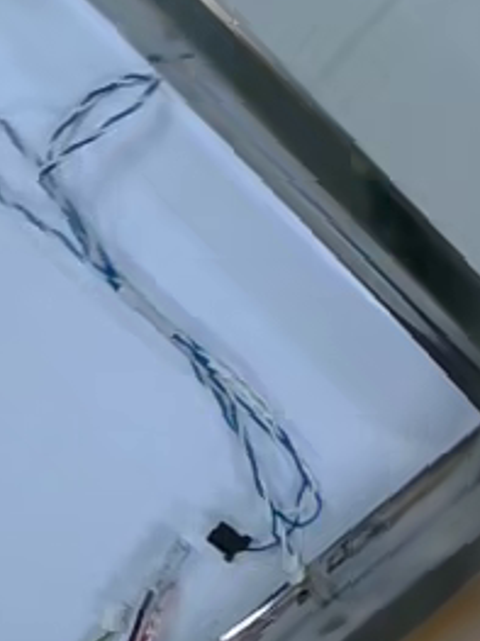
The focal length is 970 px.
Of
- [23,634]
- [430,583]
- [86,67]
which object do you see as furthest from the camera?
[23,634]

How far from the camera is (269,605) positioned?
276mm

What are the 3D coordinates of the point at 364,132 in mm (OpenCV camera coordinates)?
(32, -48, 260)

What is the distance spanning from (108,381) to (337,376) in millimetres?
65

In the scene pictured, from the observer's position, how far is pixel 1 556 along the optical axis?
0.286m

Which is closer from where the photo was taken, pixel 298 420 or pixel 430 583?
pixel 430 583

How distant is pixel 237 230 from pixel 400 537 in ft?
0.311

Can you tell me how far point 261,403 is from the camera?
27.0cm

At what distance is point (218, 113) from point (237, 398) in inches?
3.04

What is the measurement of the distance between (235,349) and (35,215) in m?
0.068

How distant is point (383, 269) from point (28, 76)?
0.360ft

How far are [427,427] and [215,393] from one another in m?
0.059

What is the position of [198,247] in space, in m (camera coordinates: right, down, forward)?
(-0.012, -0.020, 0.267)

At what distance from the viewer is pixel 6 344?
0.277 m

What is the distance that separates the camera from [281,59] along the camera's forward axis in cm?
26.0

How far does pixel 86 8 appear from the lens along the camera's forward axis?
0.263 meters

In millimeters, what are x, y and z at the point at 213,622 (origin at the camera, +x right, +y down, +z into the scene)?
(-8, 90, 279)

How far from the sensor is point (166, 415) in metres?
0.274

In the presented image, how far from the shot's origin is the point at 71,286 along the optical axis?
0.895 feet

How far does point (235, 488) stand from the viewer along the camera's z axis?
0.273 m

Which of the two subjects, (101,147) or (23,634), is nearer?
(101,147)

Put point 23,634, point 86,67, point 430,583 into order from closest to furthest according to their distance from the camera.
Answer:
point 430,583 → point 86,67 → point 23,634
